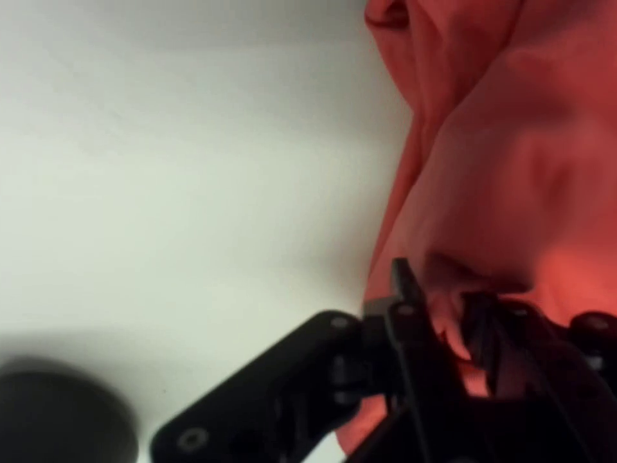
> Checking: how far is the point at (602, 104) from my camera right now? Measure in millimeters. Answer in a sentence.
The camera is separated from the point at (602, 104) by 142 mm.
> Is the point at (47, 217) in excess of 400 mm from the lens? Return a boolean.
False
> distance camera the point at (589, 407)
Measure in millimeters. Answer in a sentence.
In camera coordinates, the point at (589, 407) has a depth of 80 mm.
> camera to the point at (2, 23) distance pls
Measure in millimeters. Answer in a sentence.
The point at (2, 23) has a depth from the camera of 202 mm.
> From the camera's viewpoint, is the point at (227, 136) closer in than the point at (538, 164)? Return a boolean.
False
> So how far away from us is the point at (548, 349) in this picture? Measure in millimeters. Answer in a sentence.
The distance from the camera to the point at (548, 349) is 98 mm.
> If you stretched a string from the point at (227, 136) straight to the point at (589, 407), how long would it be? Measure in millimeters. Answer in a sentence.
A straight line from the point at (227, 136) to the point at (589, 407) would be 180 mm long.
